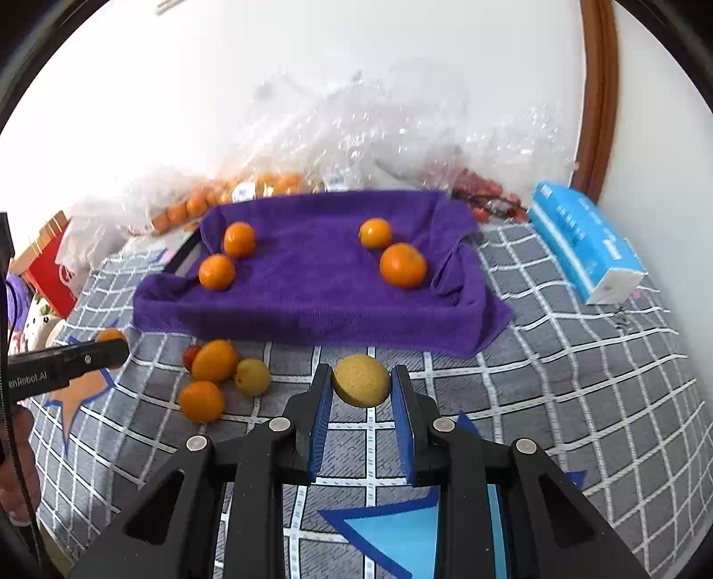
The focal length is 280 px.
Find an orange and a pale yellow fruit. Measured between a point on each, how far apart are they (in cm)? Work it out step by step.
Orange: pixel (402, 266), depth ≈ 23.2 cm
Pale yellow fruit: pixel (362, 382), depth ≈ 11.0 cm
Offset in the image plane ≈ 7.3 cm
Depth offset = 23.2 − 11.0 = 12.2 cm
Straight-line distance = √(offset in the image plane² + depth offset²) = √(7.3² + 12.2²) = 14.2 cm
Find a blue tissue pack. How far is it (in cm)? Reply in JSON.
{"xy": [570, 236], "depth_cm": 22.6}
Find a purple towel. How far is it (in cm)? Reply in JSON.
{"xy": [310, 286], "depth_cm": 26.0}
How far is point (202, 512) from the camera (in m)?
0.043
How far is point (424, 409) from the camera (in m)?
0.084
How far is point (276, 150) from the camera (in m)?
0.376
